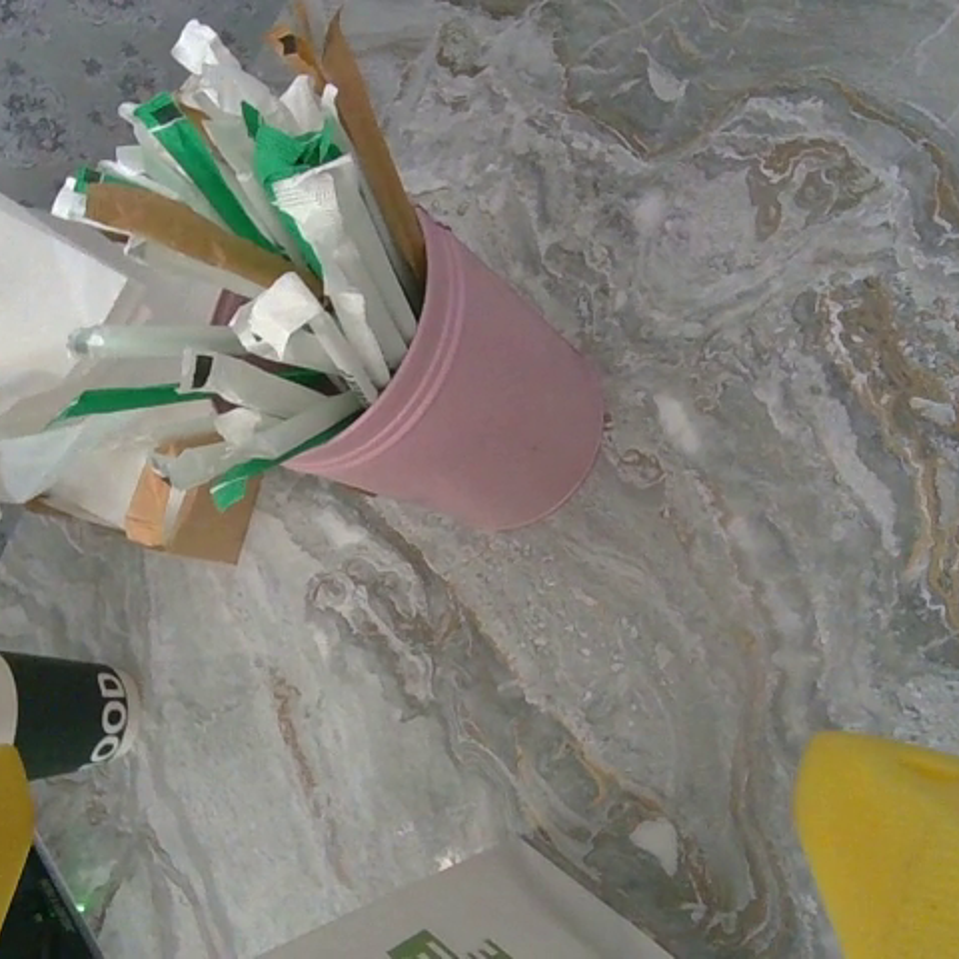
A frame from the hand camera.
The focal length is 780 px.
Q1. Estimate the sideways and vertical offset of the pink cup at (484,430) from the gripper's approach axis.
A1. Go 3.0 centimetres to the right and 3.7 centimetres down.

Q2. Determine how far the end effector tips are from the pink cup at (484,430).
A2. 21.1 centimetres in a straight line.

